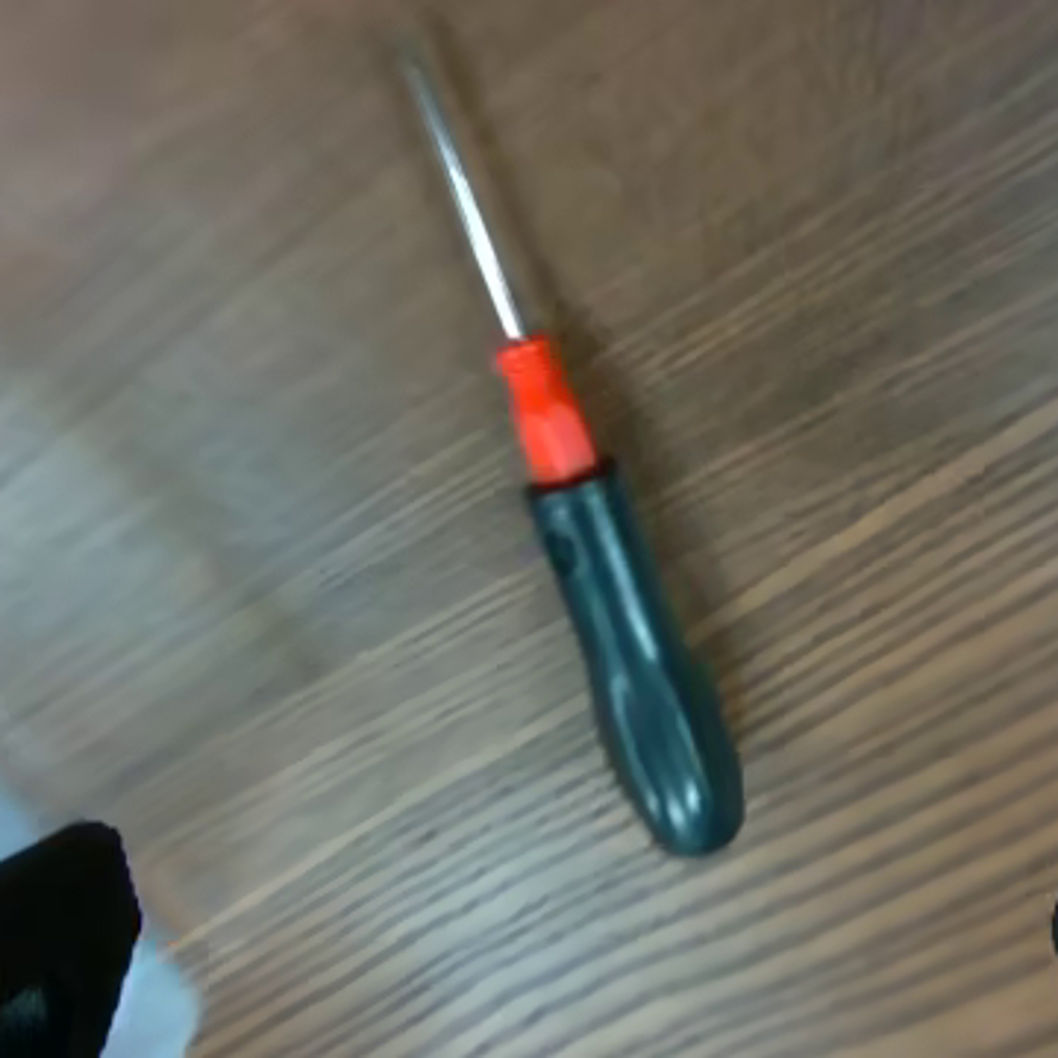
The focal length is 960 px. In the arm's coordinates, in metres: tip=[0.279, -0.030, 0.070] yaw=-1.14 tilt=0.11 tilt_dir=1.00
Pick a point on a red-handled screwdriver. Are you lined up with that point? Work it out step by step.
Red-handled screwdriver: pixel (650, 689)
Spot straight below the gripper: (620, 604)
Gap right in the image ≈ 0.006 m
Gap up in the image ≈ -0.016 m
Image right, in the arm's axes = (cos(yaw), sin(yaw)) = (cos(-1.14), sin(-1.14)) = (0.418, -0.909)
Image up, in the arm's axes = (-sin(yaw), cos(yaw)) = (0.909, 0.418)
Move = gap right × image right + gap up × image up = 0.006 × (0.418, -0.909) + (-0.016) × (0.909, 0.418) = (-0.012, -0.012) m
Goal = tip + move = (0.279, -0.030) + (-0.012, -0.012) = (0.267, -0.042) m
Length of the move = √((-0.012)² + (-0.012)²) = 0.017 m
Lined up (within 0.02 m)? 0.017 < 0.02, so yes
